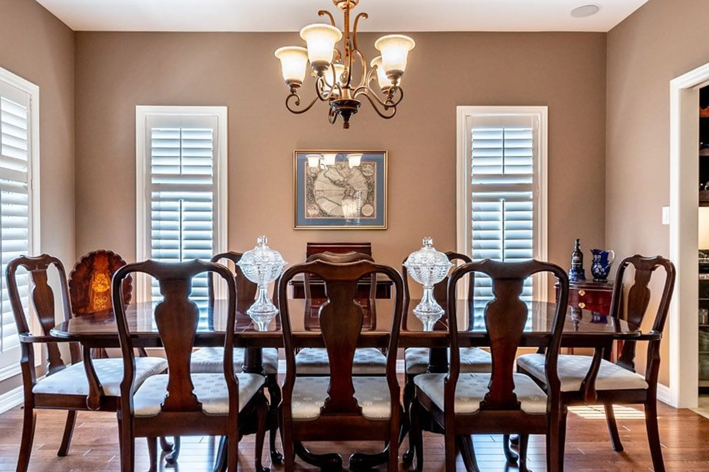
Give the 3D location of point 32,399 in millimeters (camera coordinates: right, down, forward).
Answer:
(-1389, 704, 2177)

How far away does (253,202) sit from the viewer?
4264 millimetres

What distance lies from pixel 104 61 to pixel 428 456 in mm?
3901

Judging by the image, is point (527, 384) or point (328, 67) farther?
point (328, 67)

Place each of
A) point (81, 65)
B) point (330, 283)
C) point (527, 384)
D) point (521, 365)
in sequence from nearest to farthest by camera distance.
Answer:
point (330, 283) < point (527, 384) < point (521, 365) < point (81, 65)

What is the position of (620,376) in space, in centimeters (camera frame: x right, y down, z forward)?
(115, 61, 224)

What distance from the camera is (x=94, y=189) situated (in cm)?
424

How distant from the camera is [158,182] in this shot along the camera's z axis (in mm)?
4231

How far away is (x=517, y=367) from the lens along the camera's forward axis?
97.0 inches

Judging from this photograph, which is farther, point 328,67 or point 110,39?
point 110,39

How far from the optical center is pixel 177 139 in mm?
4230

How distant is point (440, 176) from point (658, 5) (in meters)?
1.91

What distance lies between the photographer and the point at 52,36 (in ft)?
12.8

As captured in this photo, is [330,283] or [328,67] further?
[328,67]

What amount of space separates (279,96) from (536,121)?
7.04 ft

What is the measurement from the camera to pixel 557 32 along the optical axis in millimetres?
4308

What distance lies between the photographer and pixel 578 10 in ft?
12.8

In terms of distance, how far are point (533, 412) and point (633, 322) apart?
0.87m

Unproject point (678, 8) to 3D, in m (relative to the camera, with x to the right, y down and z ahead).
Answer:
(2.12, -1.50, 3.42)

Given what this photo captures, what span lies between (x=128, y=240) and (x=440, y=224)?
2.60m

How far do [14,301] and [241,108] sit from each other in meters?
2.48

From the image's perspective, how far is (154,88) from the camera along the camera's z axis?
4234 mm

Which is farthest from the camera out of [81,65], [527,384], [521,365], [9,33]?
[81,65]
